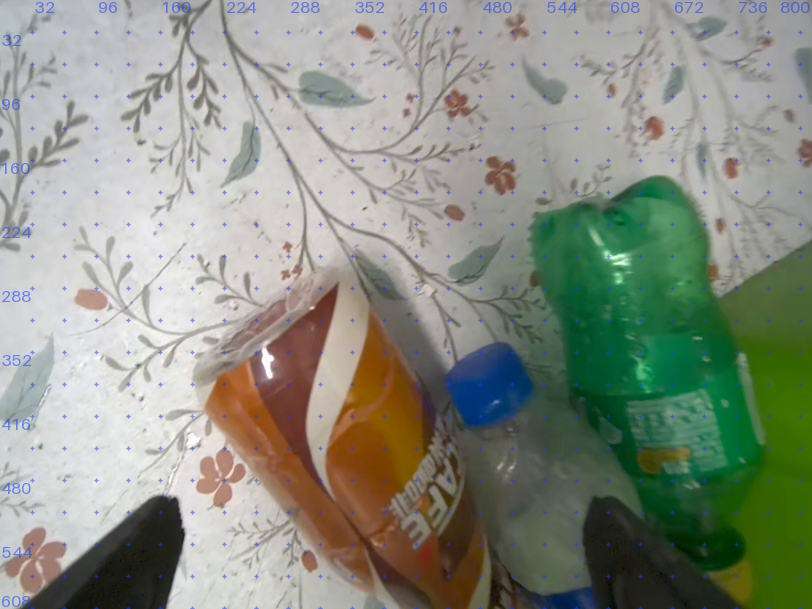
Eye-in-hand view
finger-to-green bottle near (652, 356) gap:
112 millimetres
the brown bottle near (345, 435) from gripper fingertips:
23 millimetres
